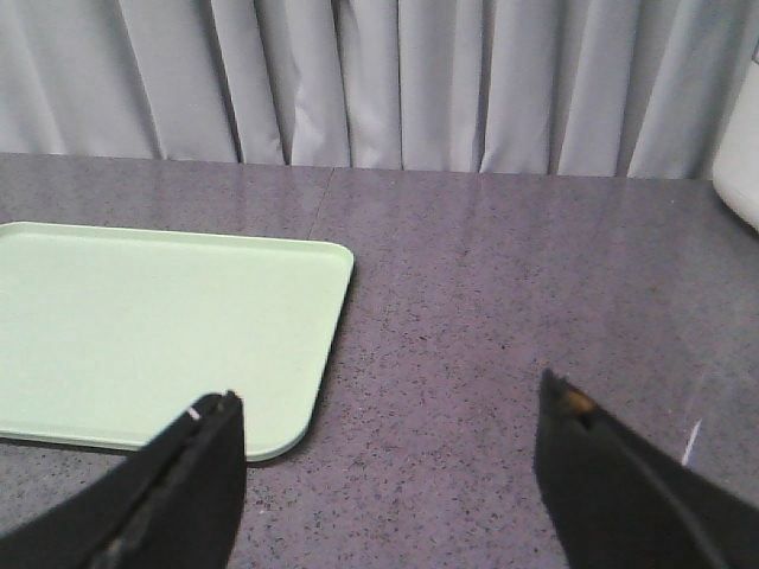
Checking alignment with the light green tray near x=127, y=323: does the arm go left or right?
Left.
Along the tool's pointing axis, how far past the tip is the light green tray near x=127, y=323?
33.5 cm.
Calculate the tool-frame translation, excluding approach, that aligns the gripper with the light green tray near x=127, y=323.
Left by 20.8 cm; down by 13.7 cm.
